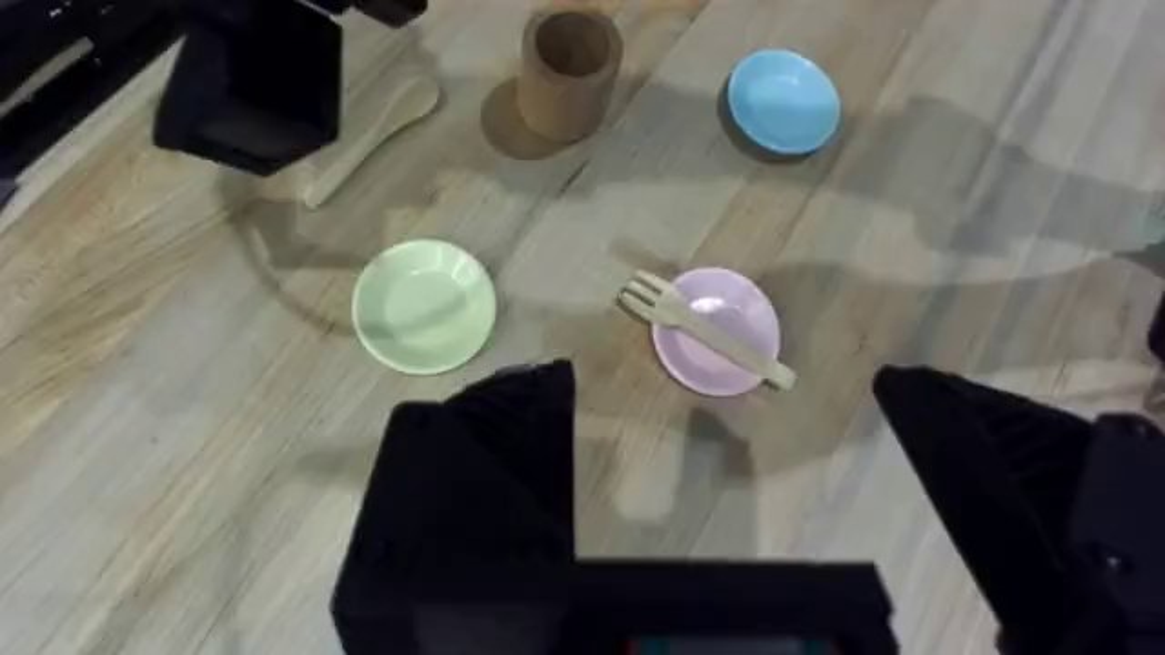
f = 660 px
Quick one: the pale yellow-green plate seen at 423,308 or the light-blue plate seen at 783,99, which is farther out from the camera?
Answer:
The light-blue plate.
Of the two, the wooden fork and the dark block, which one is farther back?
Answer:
The wooden fork.
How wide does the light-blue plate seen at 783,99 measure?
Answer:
8.5 centimetres.
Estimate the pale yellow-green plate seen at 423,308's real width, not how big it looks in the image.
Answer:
7.9 centimetres.
